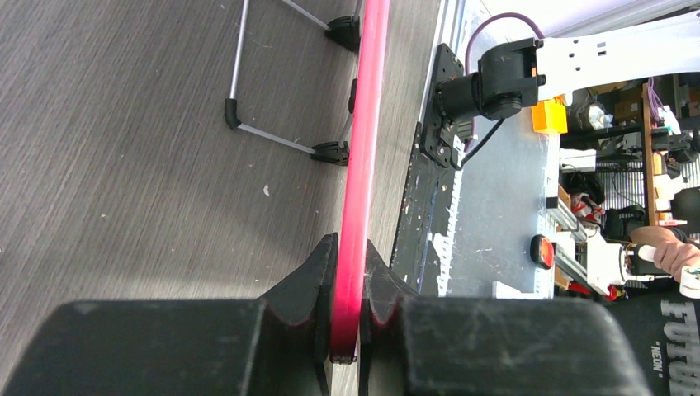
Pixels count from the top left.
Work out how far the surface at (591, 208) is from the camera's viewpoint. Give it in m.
3.641
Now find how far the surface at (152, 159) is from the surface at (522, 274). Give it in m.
0.700
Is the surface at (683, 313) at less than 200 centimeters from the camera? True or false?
True.
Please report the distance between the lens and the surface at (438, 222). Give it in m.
0.528
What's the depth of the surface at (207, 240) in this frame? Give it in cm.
29.3
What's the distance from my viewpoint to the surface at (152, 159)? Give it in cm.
26.8
